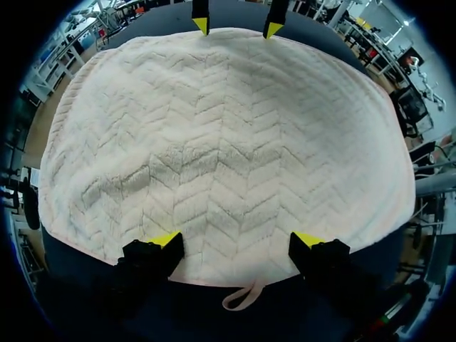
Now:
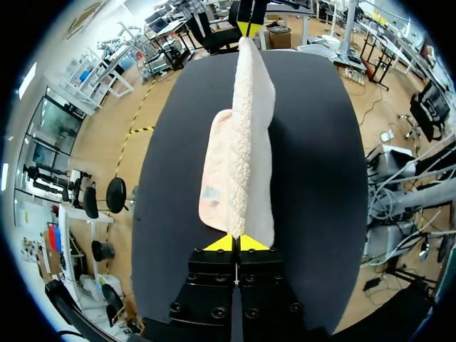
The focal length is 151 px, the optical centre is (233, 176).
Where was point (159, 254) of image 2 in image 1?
out of view
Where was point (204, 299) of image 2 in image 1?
on the gripper
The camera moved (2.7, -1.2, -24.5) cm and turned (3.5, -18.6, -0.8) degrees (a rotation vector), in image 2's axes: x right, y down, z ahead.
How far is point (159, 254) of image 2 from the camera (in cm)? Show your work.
Same point in image 1: out of view, so can't triangulate
Estimated depth ~ 33.7 cm
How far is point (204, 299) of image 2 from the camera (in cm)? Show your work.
Same point in image 1: it moves with the camera, so can't triangulate
Estimated depth ~ 5.2 cm
